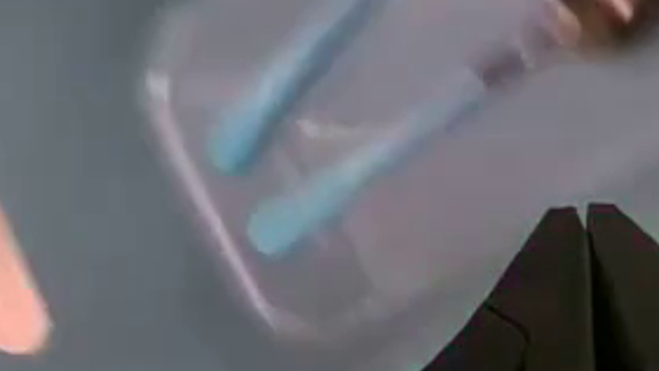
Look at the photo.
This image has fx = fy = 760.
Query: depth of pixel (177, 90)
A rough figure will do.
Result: 327 mm
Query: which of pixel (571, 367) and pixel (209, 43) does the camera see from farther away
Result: Pixel (209, 43)
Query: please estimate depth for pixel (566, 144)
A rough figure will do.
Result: 253 mm
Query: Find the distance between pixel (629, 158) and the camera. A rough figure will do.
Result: 243 mm
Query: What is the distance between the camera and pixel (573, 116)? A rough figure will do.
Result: 251 mm
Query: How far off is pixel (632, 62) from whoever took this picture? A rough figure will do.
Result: 240 mm
